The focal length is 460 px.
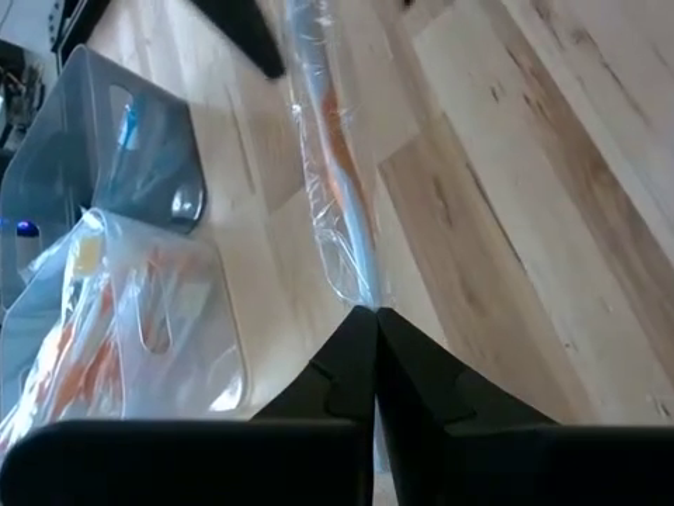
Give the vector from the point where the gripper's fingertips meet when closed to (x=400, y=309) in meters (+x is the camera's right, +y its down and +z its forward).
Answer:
(0.021, 0.007, 0.108)

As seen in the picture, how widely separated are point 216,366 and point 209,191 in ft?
0.431

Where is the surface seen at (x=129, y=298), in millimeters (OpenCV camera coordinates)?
(-112, 25, 245)

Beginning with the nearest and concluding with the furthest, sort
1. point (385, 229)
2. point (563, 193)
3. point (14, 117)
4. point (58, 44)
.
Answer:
point (563, 193) < point (385, 229) < point (58, 44) < point (14, 117)

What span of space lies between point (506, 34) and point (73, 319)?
284 mm

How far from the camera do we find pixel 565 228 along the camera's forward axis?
17.4cm

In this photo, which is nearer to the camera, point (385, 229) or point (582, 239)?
point (582, 239)

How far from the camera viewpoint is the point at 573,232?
172 millimetres

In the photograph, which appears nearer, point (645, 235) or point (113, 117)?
point (645, 235)

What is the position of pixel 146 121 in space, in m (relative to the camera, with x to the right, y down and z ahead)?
(-0.136, -0.094, 0.324)

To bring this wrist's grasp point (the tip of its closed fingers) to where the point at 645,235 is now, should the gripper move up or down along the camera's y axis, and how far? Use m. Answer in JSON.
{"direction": "up", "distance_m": 0.026}

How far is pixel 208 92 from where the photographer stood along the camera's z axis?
0.352m

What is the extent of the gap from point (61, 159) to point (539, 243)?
440 millimetres

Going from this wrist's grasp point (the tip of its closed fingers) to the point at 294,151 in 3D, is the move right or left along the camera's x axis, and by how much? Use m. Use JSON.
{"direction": "left", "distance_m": 0.036}

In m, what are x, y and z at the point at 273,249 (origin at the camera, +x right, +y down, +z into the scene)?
(-0.040, -0.002, 0.282)

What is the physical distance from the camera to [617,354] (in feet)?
0.520

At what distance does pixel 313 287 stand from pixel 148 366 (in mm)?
96

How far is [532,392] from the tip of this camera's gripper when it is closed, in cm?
9.9

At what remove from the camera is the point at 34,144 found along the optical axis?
40.6 centimetres

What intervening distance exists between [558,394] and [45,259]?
15.68 inches

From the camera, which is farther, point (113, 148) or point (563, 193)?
point (113, 148)

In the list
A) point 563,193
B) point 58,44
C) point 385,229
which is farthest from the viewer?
point 58,44

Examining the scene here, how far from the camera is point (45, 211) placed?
0.436 m

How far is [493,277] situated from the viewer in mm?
190

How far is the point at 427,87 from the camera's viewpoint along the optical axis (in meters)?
0.222

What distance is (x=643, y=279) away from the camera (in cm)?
15.6

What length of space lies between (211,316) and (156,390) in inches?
2.46
